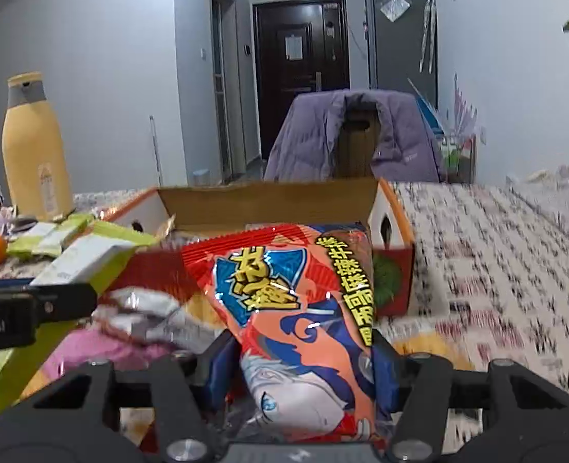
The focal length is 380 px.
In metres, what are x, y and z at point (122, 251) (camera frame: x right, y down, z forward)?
(-0.092, 0.011, 0.206)

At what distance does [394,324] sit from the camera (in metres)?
0.312

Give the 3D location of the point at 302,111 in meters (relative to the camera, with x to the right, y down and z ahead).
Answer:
(0.062, -0.423, 1.306)

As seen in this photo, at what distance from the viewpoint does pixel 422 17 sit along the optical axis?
8.582 ft

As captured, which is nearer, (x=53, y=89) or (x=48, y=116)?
(x=48, y=116)

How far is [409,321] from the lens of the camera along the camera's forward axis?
313mm

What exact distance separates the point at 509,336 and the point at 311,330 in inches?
9.34

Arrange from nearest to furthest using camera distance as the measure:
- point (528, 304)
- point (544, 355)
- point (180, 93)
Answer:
point (544, 355) < point (528, 304) < point (180, 93)

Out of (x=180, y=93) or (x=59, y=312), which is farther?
(x=180, y=93)

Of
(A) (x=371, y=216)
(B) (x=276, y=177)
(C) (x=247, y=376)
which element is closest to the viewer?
(C) (x=247, y=376)

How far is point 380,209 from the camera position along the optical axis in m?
0.471

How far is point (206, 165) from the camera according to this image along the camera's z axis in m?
3.409

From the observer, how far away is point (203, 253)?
183 mm

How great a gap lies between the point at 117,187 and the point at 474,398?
11.048 ft

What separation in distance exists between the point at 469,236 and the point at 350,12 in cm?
466.3

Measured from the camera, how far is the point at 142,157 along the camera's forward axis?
9.687 feet

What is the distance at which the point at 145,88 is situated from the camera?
274.3 centimetres

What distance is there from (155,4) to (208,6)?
823mm

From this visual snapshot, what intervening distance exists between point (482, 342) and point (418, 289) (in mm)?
100

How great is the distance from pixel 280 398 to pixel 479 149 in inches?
82.92

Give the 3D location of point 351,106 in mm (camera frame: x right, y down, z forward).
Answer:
(224, -423, 1238)

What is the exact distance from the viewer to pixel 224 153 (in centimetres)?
386.4

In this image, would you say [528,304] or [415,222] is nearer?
[528,304]
